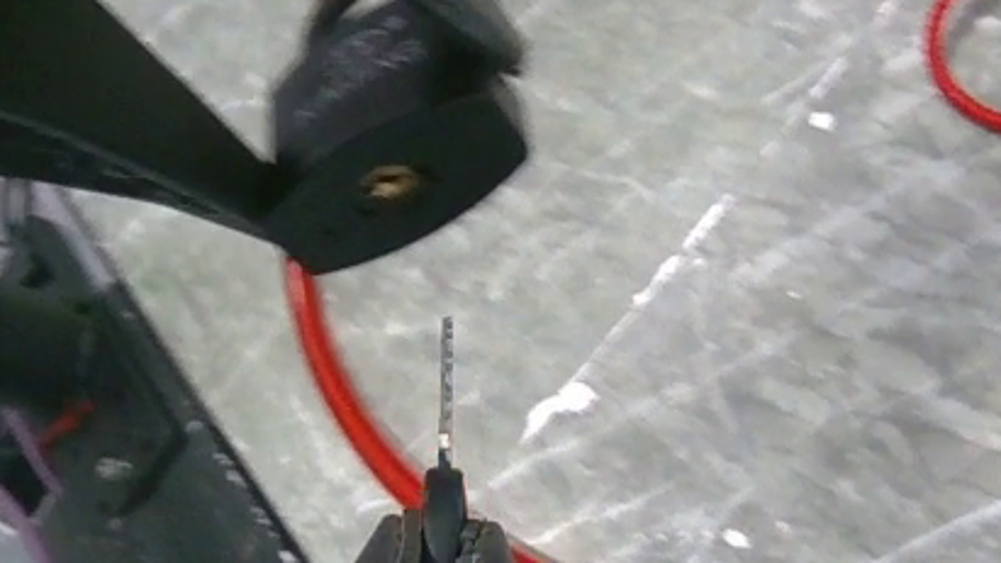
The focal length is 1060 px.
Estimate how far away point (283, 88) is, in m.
0.237
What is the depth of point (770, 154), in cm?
36.2
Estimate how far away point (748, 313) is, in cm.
35.5
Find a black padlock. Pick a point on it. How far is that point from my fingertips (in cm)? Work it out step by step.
Where the fingertips would meet: pixel (445, 540), depth ≈ 14.9 cm
Black padlock: pixel (400, 118), depth ≈ 20.4 cm
Forward = object depth − fingertip depth = 20.4 − 14.9 = 5.5 cm
Right of the fingertips ≈ -1.1 cm
Down from the fingertips ≈ -7.4 cm
Distance = √(forward² + right² + down²) = √(5.5² + (-1.1)² + (-7.4)²) = 9.3 cm
